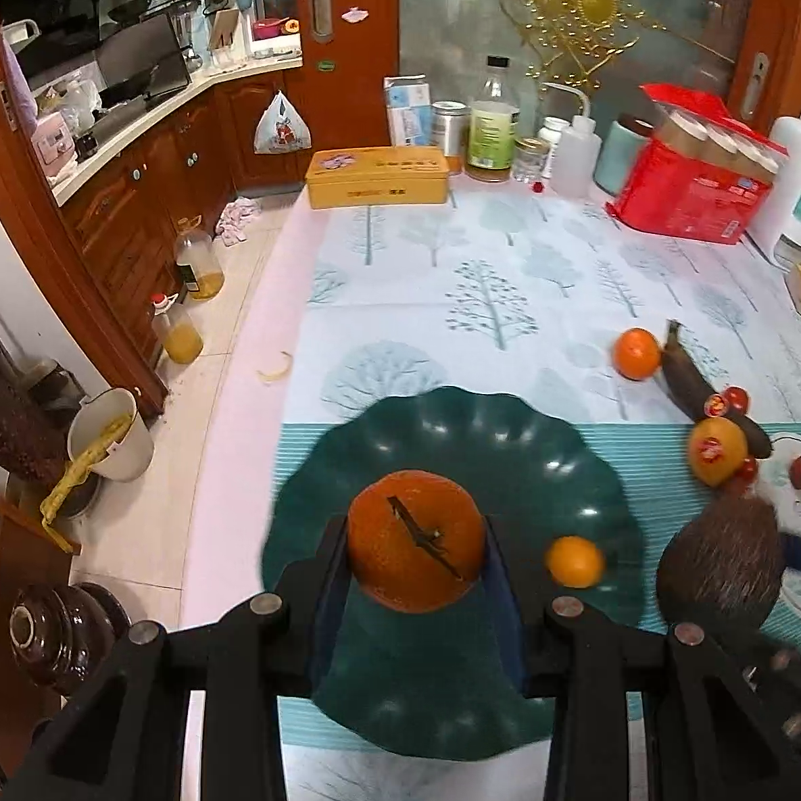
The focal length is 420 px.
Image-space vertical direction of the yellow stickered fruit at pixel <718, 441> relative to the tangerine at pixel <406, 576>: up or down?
up
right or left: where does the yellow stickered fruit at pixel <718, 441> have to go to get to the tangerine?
left
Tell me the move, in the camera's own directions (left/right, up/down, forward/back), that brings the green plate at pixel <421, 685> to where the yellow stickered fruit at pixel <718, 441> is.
right: 9.0 inches, then up: 5.4 inches, then forward: 2.0 inches
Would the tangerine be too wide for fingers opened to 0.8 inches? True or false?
true
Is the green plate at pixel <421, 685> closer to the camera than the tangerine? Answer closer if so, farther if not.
farther
